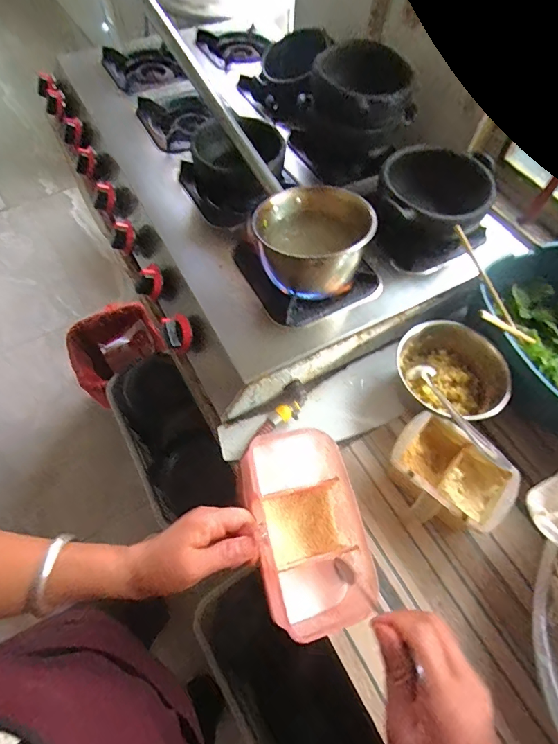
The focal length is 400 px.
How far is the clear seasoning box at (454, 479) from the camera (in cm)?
51.9
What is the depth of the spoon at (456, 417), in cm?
52.8
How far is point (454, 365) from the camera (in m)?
0.553
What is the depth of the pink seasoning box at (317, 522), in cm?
39.7
